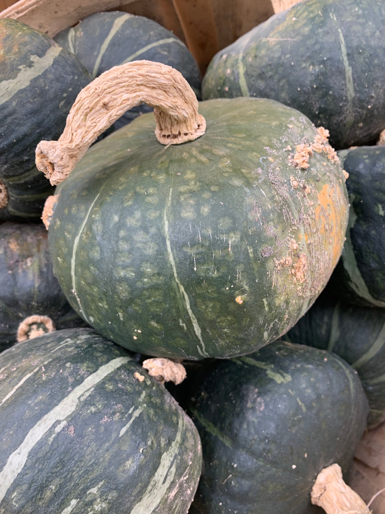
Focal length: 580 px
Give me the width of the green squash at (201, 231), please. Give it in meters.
0.171 m.

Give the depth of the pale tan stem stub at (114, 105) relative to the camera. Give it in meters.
0.311 m.

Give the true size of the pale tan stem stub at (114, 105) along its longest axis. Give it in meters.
0.088 m.

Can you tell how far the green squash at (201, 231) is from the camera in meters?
0.308 m.

